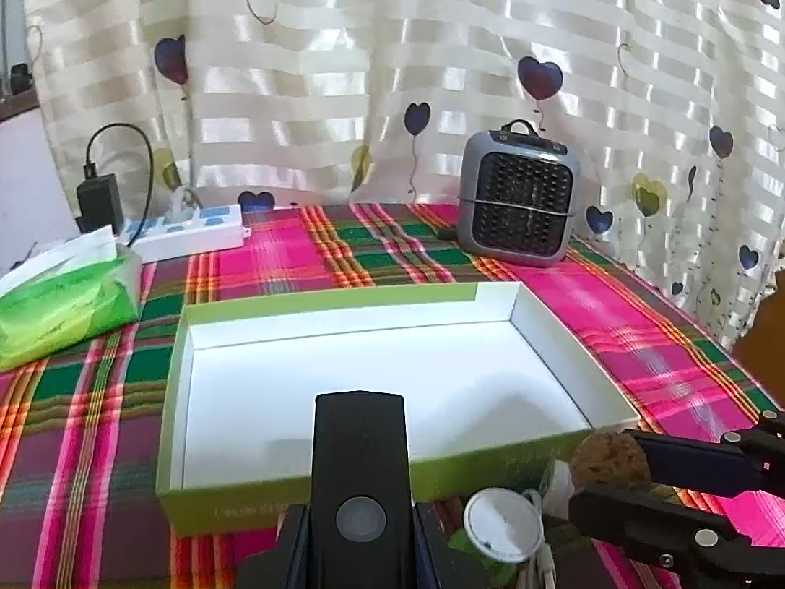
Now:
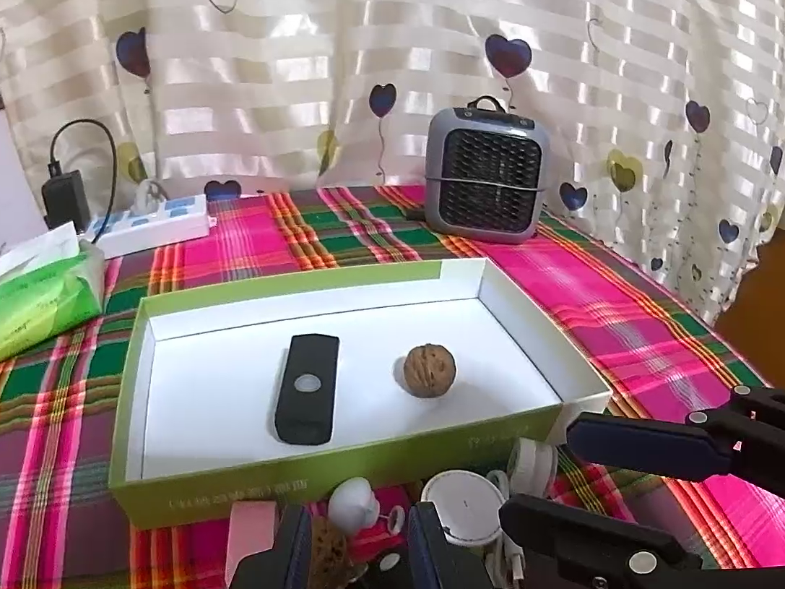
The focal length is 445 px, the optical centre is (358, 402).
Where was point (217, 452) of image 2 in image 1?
[259, 463]
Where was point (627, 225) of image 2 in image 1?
[650, 249]
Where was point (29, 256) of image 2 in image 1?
[65, 257]
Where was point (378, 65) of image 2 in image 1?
[413, 83]
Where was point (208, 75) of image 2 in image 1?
[246, 85]
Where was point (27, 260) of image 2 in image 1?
[64, 261]
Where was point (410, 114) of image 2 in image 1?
[443, 133]
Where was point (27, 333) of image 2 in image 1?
[62, 334]
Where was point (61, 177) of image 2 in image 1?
[97, 179]
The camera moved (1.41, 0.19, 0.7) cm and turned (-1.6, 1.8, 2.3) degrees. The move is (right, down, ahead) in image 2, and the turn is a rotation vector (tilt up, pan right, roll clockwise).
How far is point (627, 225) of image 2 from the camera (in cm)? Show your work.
Match in image 1: (650, 249)
Lens distortion: too large to triangulate
Depth by eye: about 64.2 cm
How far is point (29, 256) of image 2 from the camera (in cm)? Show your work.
Match in image 1: (65, 257)
Lens distortion: too large to triangulate
Depth by eye: about 26.6 cm
